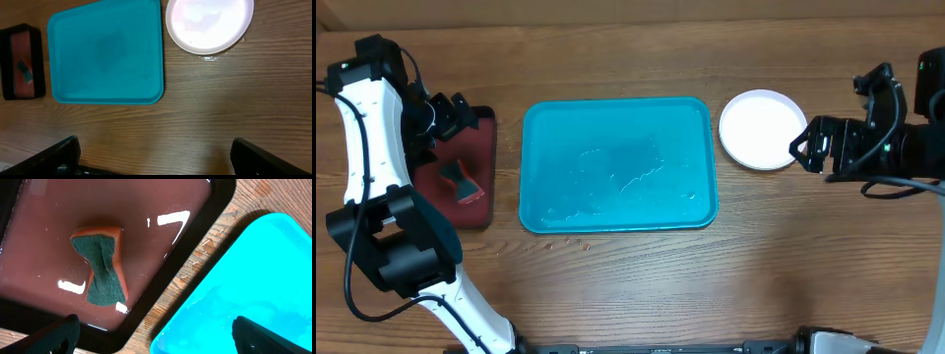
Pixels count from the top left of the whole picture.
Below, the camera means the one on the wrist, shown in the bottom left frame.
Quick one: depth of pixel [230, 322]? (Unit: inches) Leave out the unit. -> 11.2
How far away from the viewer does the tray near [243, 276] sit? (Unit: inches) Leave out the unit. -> 9.7
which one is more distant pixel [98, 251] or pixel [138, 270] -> pixel [138, 270]
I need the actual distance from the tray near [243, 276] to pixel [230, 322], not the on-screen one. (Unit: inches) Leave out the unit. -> 3.7
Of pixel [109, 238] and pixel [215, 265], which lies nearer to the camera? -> pixel [109, 238]
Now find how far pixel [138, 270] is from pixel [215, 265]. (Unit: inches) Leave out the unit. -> 4.1
